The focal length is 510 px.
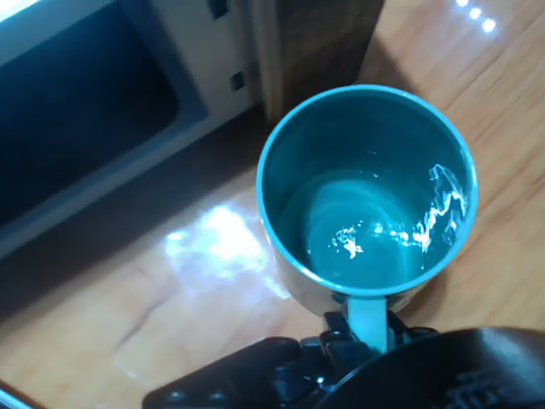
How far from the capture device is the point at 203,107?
38.4 cm

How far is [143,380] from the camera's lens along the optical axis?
1.388 ft

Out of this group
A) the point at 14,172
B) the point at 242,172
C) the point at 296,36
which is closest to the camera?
the point at 296,36

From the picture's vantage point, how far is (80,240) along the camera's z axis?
1.452 feet

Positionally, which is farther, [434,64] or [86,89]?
[434,64]

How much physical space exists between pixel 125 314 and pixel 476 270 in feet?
0.97

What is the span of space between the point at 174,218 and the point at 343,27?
0.726 ft

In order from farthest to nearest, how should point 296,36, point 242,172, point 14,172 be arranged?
point 242,172, point 14,172, point 296,36

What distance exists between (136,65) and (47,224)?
145mm

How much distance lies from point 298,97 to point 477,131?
0.18 metres

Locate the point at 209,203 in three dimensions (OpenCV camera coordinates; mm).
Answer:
(-55, 0, 444)

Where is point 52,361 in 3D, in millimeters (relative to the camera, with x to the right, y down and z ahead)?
(-182, 131, 428)

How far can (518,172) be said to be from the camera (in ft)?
1.44

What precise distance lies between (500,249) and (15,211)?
0.39m

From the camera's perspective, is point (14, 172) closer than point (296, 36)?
No

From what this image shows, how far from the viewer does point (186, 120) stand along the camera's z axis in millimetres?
399

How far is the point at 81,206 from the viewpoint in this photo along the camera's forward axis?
0.42m

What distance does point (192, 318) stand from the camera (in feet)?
1.41

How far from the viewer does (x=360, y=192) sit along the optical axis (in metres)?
0.20

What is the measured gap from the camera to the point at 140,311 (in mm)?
432

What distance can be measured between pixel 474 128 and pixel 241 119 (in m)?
0.20

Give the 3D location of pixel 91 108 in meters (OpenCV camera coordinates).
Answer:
(-0.142, -0.075, 0.404)
